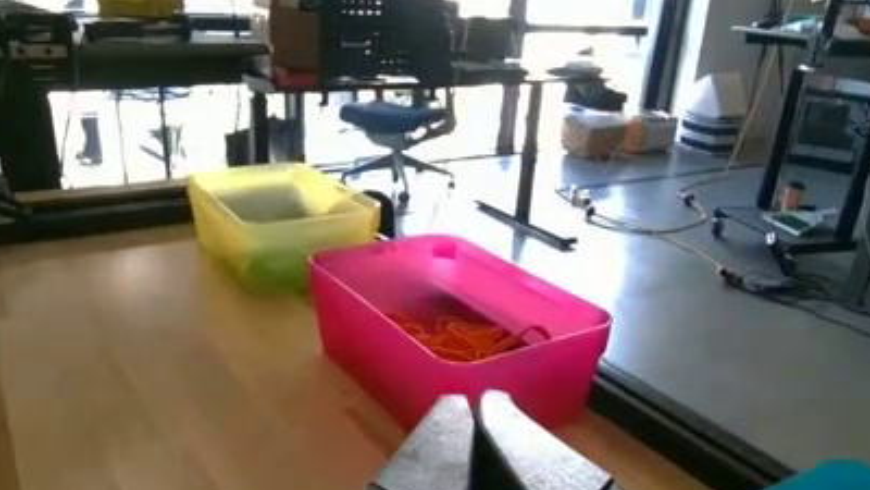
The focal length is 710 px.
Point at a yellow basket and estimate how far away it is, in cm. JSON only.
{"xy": [125, 1], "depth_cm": 132.8}
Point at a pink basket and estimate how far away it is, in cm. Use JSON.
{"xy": [420, 277], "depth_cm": 55.0}
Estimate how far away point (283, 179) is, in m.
0.736
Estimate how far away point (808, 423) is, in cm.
204.1
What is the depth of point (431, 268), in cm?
55.3
